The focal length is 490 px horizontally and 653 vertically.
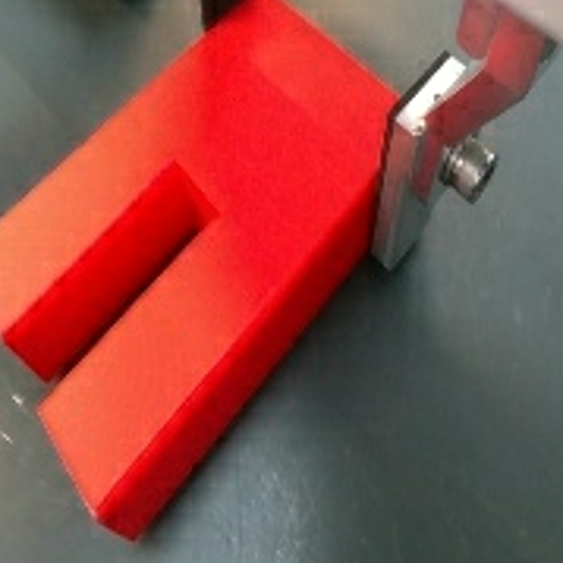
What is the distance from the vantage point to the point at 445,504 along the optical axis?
11.7 centimetres

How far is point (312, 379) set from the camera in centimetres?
13.0

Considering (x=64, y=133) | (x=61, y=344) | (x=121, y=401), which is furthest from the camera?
(x=64, y=133)

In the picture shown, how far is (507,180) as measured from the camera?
0.483 feet

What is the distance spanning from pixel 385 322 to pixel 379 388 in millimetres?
14

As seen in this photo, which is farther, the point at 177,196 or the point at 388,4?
the point at 388,4

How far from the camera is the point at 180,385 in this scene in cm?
11.1

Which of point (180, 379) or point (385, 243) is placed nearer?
point (180, 379)

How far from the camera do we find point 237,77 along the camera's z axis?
0.14 m

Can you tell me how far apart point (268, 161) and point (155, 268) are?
0.140ft

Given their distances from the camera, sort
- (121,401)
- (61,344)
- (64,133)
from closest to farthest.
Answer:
(121,401) < (61,344) < (64,133)

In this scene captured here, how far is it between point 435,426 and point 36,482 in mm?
100

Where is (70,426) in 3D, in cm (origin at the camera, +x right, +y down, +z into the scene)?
(-4.6, 2.4, 11.0)

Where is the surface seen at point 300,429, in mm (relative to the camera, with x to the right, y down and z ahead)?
(5, 28, 125)

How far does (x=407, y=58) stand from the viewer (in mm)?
168

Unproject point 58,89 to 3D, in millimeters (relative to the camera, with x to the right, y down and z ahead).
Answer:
(-81, -52, 174)

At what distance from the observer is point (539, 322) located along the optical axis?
130 millimetres

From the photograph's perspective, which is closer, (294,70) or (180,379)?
(180,379)

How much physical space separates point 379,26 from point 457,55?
29 millimetres

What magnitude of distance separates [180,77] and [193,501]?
89 millimetres

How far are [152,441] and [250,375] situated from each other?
2.6cm

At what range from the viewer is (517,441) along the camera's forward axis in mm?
120

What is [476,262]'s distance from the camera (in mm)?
138
